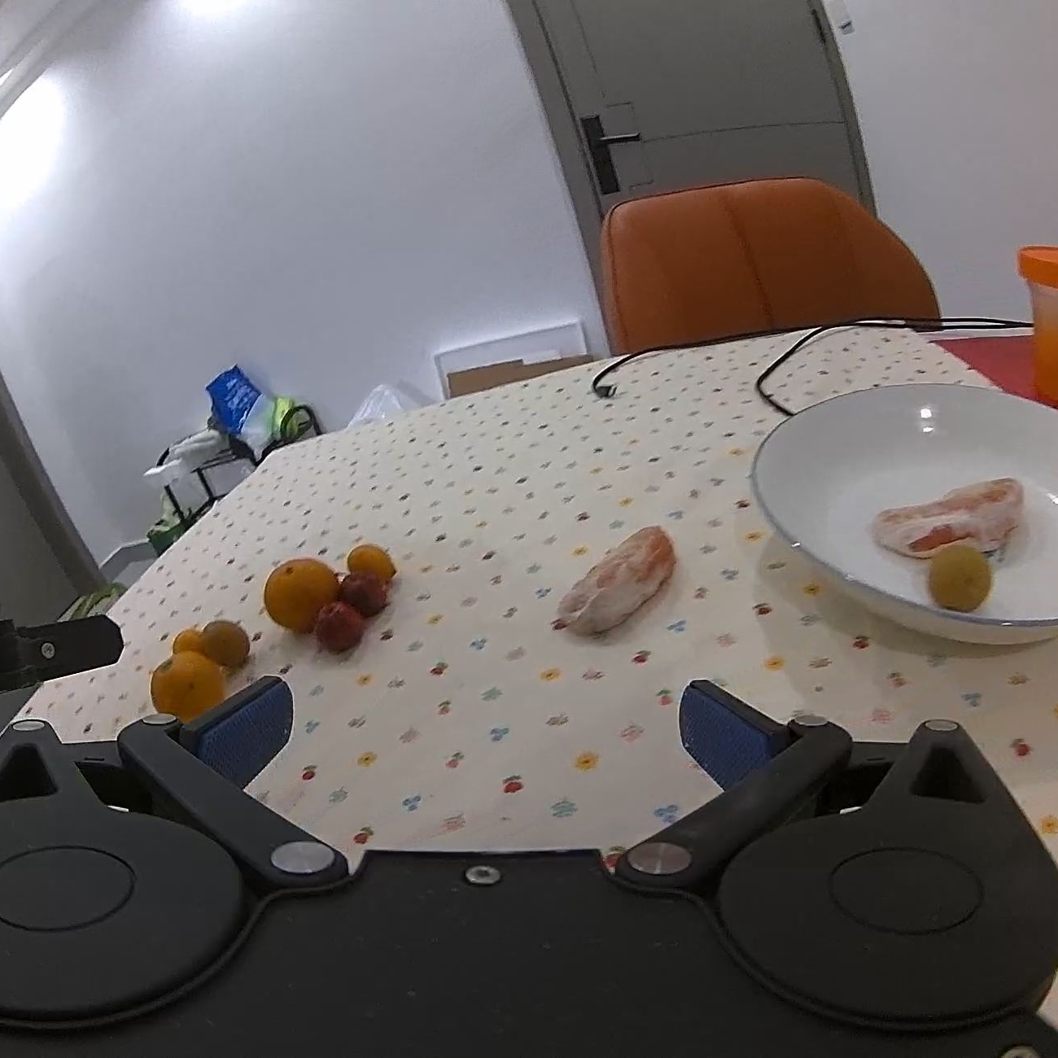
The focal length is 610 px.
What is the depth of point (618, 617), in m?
0.247
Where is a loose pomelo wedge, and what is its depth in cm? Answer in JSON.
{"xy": [617, 589], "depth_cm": 24.6}
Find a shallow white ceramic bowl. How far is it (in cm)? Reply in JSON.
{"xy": [831, 439], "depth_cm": 27.7}
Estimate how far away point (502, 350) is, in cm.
172.2
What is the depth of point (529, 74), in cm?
129.6
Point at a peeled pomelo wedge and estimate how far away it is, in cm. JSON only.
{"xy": [946, 517], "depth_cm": 20.2}
